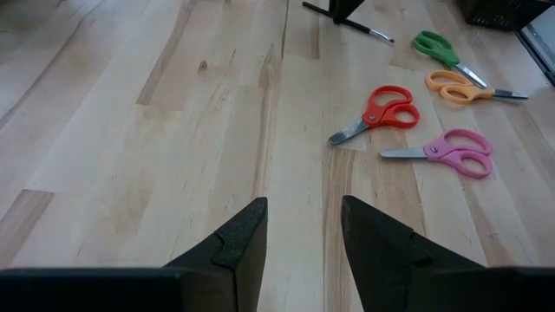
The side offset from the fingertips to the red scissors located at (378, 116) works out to 8.7 cm right.
